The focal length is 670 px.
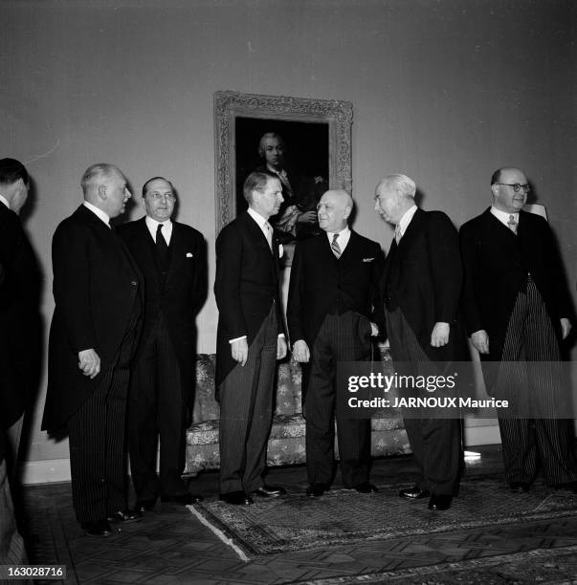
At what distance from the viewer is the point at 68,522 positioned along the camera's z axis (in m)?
3.38

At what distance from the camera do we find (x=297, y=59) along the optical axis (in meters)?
4.99

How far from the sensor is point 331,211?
3.75 m

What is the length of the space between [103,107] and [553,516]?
12.0ft

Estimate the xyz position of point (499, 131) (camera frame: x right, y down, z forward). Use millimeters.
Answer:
(1735, -1323, 5516)

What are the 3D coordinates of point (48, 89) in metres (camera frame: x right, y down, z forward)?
(-1.56, -1.32, 4.38)

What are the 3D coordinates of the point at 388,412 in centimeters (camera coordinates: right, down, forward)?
(66, 80, 448)

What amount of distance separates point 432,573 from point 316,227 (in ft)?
9.51

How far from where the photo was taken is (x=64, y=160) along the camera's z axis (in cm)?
442

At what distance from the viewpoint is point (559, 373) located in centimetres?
372

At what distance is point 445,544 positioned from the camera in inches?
112

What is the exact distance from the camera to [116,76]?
14.9 ft

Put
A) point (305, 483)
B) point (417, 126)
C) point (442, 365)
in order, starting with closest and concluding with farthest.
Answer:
1. point (442, 365)
2. point (305, 483)
3. point (417, 126)

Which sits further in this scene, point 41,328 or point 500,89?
point 500,89

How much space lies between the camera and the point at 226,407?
140 inches

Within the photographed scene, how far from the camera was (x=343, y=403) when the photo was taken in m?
3.66

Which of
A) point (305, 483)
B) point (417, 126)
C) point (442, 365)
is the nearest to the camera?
point (442, 365)

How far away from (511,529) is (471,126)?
3434 millimetres

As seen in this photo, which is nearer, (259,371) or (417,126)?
(259,371)

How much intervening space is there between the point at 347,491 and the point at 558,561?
136 cm

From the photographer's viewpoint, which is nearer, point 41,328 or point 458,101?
point 41,328

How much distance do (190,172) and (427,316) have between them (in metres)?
2.14

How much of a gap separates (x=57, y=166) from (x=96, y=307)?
163cm
